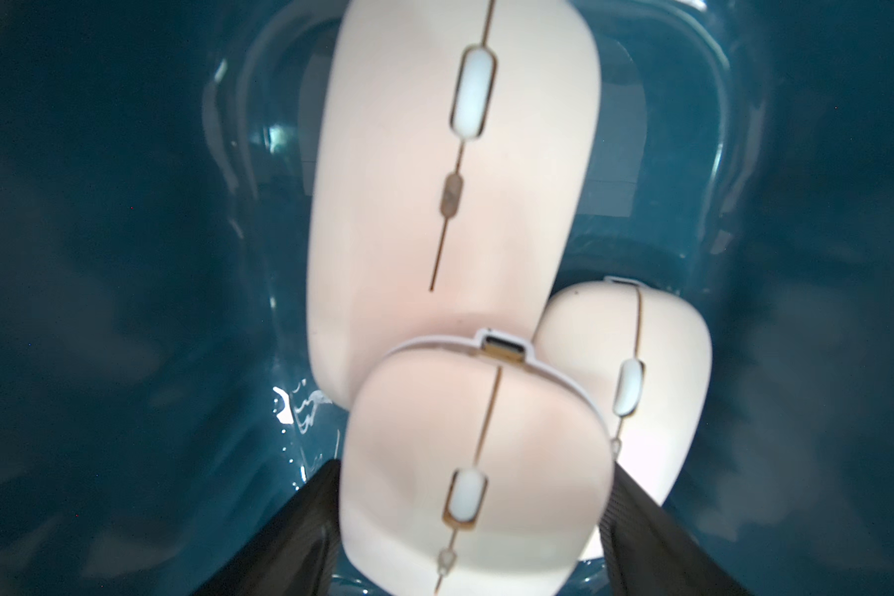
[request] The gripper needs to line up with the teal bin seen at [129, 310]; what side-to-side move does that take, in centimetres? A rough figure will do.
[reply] 7 centimetres to the left
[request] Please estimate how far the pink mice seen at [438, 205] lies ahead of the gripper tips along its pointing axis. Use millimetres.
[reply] 7 millimetres
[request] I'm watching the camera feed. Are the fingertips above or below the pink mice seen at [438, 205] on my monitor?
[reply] below
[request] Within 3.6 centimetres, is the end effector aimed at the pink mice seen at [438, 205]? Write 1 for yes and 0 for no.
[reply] 0
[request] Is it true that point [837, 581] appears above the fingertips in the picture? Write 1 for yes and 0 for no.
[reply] 0
